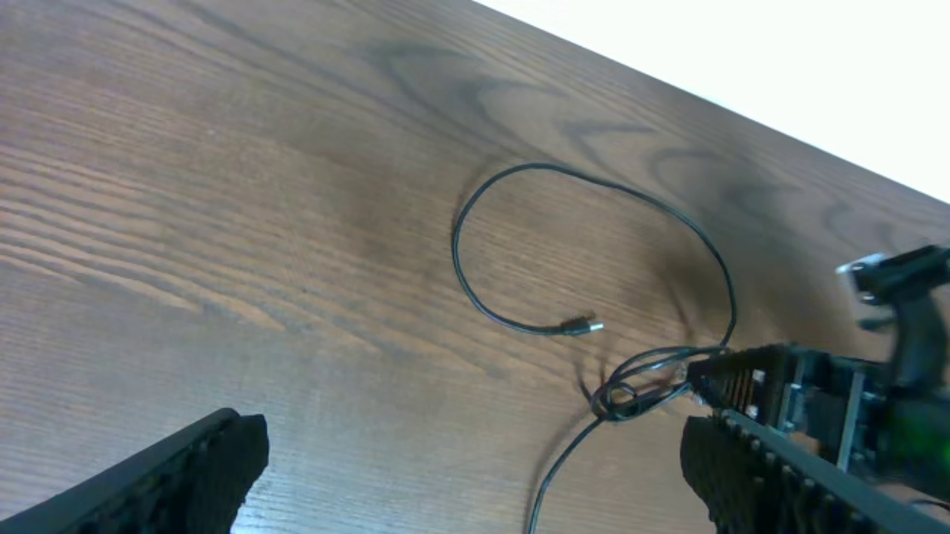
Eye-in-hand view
(1) Work out how far left or right the small plug located at (575,327) is from the claw. Answer in a sentence.
Solution: The lateral offset of the small plug located at (575,327) from the gripper fingertips is 8.6 cm right.
(2) What is the distance between the camera and the small plug located at (575,327)? Answer in a sentence.
Solution: The estimated depth of the small plug located at (575,327) from the camera is 43.3 cm.
